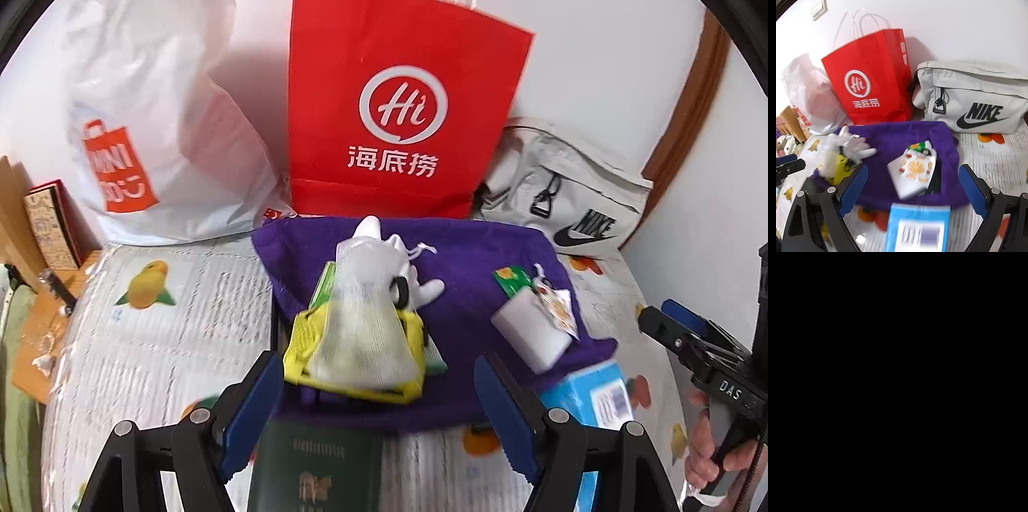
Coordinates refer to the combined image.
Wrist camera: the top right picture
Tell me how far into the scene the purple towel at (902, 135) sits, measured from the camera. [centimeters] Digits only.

32.6

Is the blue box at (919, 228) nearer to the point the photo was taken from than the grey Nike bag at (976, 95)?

yes

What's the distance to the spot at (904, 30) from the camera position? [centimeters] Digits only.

28.2

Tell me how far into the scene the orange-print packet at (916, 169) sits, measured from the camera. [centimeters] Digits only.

20.6

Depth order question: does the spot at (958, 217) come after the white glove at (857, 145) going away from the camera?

no

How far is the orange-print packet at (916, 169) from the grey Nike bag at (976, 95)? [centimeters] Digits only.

20.0

